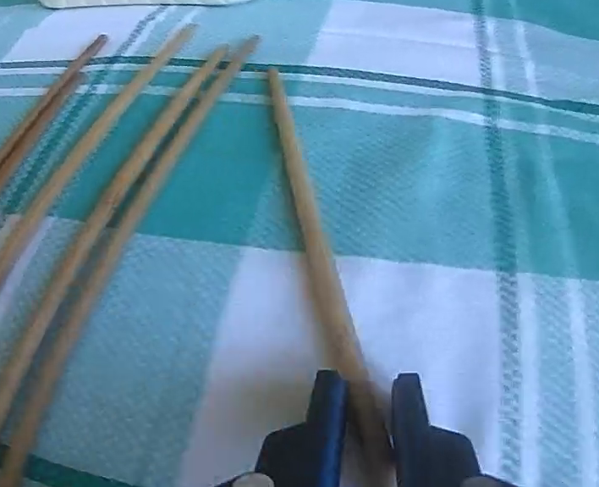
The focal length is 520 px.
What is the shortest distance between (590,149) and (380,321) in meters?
0.12

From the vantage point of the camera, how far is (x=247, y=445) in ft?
0.39

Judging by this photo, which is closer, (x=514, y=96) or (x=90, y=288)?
(x=90, y=288)

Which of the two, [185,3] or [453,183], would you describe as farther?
[185,3]

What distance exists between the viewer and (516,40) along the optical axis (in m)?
0.23

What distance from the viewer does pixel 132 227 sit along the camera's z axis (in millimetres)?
160

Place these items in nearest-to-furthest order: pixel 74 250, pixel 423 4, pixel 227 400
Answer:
1. pixel 227 400
2. pixel 74 250
3. pixel 423 4

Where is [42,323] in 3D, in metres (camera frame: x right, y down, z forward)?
(-0.076, 0.023, 0.138)

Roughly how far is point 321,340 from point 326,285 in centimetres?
1.7

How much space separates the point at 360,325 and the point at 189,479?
0.06 meters

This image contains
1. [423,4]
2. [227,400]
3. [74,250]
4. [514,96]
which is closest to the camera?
[227,400]

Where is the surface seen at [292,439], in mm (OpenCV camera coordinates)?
(-2, 37, 94)

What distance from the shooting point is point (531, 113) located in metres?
0.20

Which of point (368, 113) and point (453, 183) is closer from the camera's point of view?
point (453, 183)

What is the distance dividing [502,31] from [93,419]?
25.0cm

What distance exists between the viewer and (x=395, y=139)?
7.29 inches

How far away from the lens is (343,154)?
0.596 ft

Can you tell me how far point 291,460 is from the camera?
0.285ft

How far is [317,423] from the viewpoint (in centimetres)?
9.7

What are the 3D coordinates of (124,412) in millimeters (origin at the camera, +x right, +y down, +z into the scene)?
(-46, 43, 124)

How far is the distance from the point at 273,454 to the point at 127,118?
0.15 meters

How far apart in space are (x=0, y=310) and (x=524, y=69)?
0.772 ft

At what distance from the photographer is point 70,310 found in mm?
141
